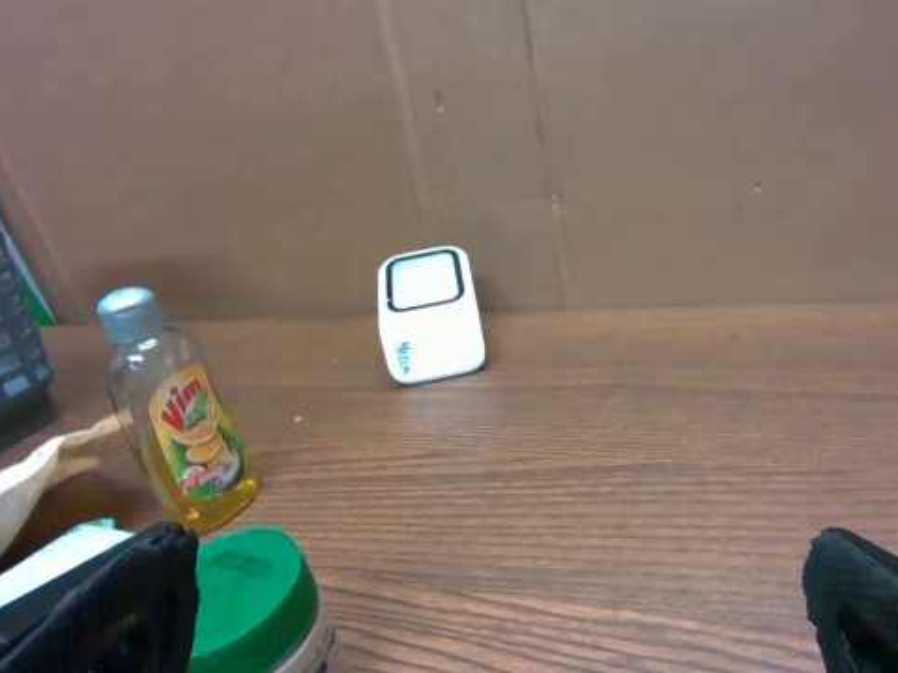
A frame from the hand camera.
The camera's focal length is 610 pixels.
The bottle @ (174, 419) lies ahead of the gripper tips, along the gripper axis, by 0.248 meters.
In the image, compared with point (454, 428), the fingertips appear lower.
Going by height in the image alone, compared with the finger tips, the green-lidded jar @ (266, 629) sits lower.
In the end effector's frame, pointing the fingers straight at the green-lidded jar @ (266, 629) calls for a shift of 0.094 meters left and 0.123 meters down.
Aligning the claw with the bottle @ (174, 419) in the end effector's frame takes 0.216 meters left and 0.135 meters down.
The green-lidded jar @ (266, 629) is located 0.178 meters from the end effector's fingertips.
